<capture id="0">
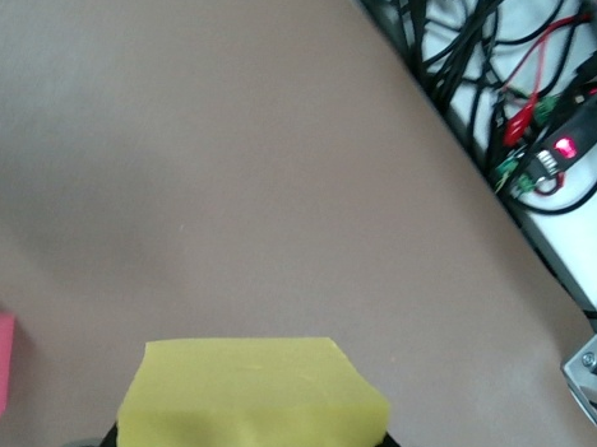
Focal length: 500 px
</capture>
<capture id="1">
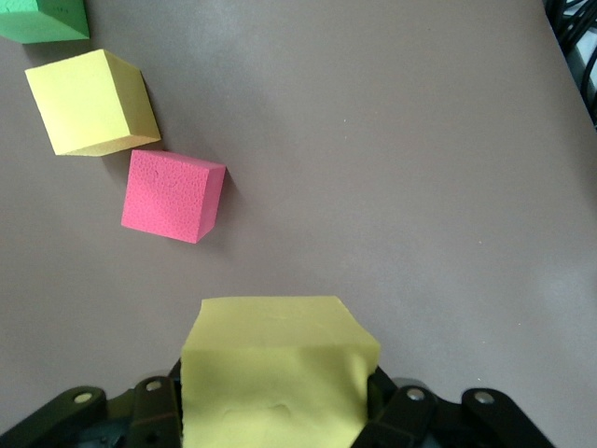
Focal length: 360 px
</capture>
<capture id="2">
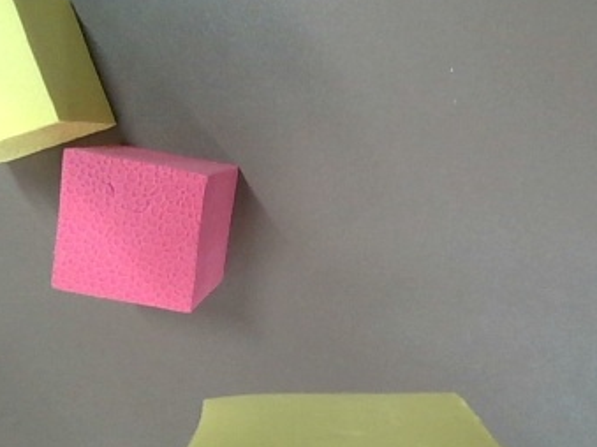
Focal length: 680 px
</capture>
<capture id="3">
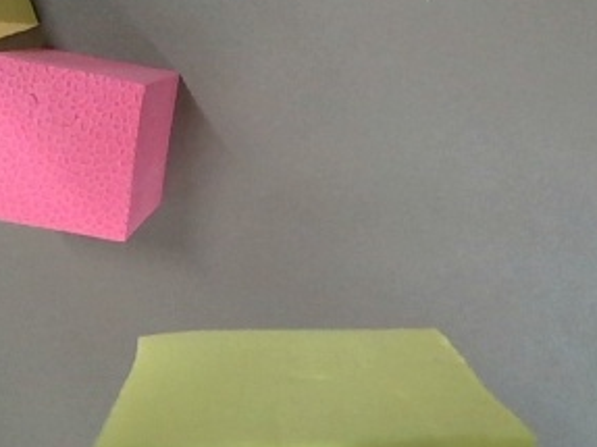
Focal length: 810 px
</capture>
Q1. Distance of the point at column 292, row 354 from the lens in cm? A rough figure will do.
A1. 15 cm or so.

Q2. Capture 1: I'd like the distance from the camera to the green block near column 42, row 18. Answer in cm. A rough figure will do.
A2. The depth is 26 cm.

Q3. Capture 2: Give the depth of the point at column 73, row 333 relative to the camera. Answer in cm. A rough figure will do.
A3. About 37 cm.

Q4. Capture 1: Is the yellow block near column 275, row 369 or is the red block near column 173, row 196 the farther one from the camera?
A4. The red block sits farther back.

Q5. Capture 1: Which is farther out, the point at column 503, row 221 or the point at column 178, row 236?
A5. The point at column 503, row 221, I'd say.

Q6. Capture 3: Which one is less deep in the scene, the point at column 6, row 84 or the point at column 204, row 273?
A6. I'd say the point at column 6, row 84.

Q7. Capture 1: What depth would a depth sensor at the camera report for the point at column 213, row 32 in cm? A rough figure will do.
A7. 31 cm or so.

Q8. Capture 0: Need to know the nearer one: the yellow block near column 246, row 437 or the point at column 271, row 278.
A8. That's the yellow block near column 246, row 437.

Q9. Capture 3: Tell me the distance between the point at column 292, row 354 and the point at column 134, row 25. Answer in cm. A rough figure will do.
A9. About 24 cm.

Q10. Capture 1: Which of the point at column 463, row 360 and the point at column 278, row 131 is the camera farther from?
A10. the point at column 463, row 360

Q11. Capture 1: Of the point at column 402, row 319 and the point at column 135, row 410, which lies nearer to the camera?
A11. Closer: the point at column 135, row 410

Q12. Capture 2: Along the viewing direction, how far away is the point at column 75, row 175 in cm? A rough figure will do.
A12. That's 30 cm.

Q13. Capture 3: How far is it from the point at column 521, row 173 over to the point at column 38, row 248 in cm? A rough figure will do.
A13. Around 22 cm, point to point.

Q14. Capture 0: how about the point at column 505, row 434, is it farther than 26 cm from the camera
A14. Yes.

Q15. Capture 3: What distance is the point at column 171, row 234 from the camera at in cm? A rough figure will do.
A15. I'd say 37 cm.

